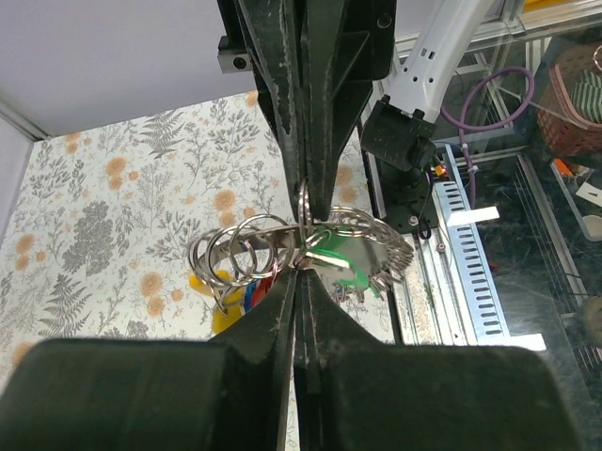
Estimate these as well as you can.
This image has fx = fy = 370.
the spot at pixel (371, 92) depth value	16.1 cm
lens-to-spot at pixel (519, 264) distance	48.2 cm
farther-by the spot at pixel (121, 30) vs the spot at pixel (533, 329)	20.2 cm
more distant: the spot at pixel (29, 426) or the spot at pixel (185, 101)	the spot at pixel (185, 101)
the spot at pixel (510, 320) distance from viewpoint	45.6 cm
spatial distance the spot at pixel (121, 30) to the spot at pixel (29, 426)	78.5 cm
